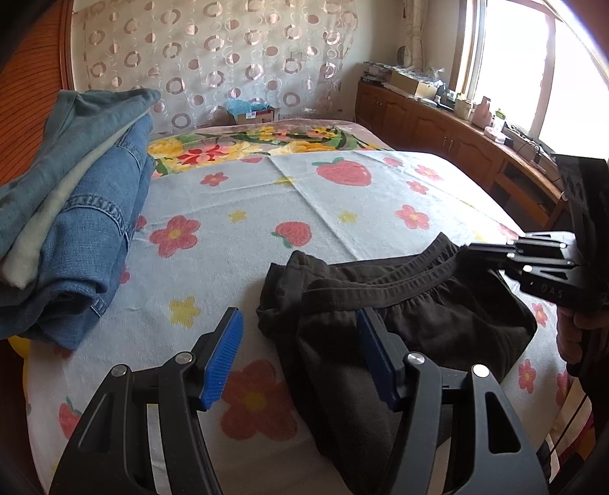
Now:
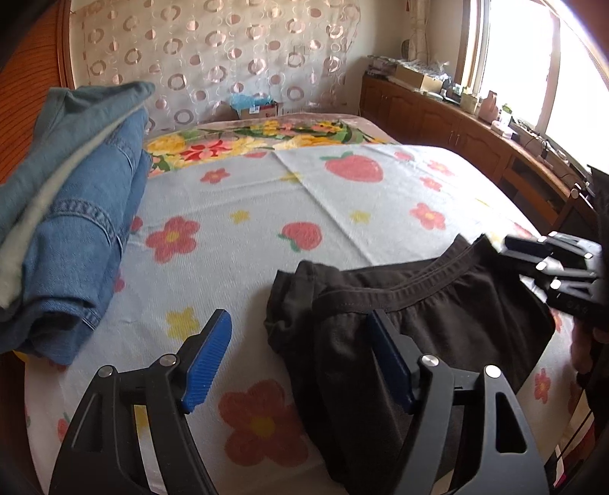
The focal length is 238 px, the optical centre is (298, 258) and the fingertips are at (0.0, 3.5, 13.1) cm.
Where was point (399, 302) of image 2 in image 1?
[386, 300]
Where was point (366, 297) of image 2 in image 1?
[354, 293]
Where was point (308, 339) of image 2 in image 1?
[297, 321]
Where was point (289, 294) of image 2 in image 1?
[281, 283]
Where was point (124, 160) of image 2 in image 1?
[133, 161]
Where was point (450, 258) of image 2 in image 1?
[431, 254]
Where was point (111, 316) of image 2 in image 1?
[116, 305]
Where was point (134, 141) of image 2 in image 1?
[141, 144]
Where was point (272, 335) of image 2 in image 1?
[262, 319]
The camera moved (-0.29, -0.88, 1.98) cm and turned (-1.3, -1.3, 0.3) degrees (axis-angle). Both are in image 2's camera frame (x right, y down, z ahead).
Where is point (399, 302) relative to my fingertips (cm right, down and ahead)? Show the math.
In image 1: (386, 300)
Lens distortion: too large to triangulate
Estimated depth ≈ 14.4 cm
Right of the camera ≈ 6.6 cm
Down from the camera ≈ 2.9 cm
Offset = (right, down, depth) − fingertips = (6.6, 2.9, 14.4) − (0.0, 3.5, 13.1) = (6.6, -0.6, 1.3) cm
Is that point where the fingertips would close? no
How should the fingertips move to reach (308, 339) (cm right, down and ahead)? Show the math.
In image 1: (297, 321)
Lens distortion: small
Corrected for the turn = (297, 321) rotated by (1.3, 1.3, -0.3) degrees = (303, 315)
Shift in y = 315 − 339 = -24 px
Pixels from centre = 315 − 258 = 57 px
Depth = (focal length × move down − pixels from centre × move ahead) ÷ shift = (238 × (-0.88) − 57 × 1.98) ÷ (-24) = (-209.44 − 112.86) ÷ (-24) = -322.3 ÷ (-24) = 13.4 cm
Right of the camera = (x − centre x) × depth ÷ focal length = (308 − 298) × 13.4 ÷ 238 = 0.6 cm
Down from the camera = (y − centre y) × depth ÷ focal length = (339 − 258) × 13.4 ÷ 238 = 4.6 cm
Offset = (right, down, depth) − fingertips = (0.6, 4.6, 13.4) − (0.0, 3.5, 13.1) = (0.6, 1.1, 0.3) cm
Is that point where the fingertips would close? maybe
